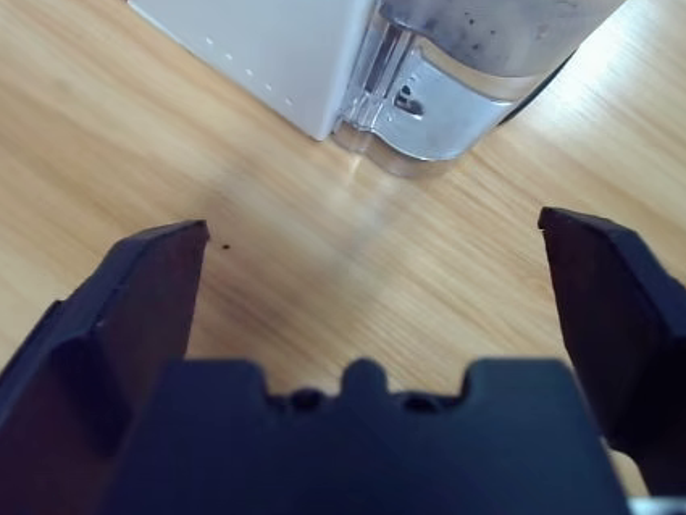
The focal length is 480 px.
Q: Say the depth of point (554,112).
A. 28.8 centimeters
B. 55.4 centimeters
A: A
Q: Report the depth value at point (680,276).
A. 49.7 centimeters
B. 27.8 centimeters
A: B
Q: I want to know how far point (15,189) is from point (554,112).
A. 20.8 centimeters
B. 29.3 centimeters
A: B
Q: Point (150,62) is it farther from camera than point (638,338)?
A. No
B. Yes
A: B
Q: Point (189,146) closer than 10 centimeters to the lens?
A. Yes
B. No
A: B
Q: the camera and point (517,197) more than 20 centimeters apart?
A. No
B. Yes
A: B
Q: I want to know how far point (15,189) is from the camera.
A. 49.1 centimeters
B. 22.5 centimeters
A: B
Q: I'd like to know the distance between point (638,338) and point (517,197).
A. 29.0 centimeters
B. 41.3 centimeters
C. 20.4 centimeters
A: C
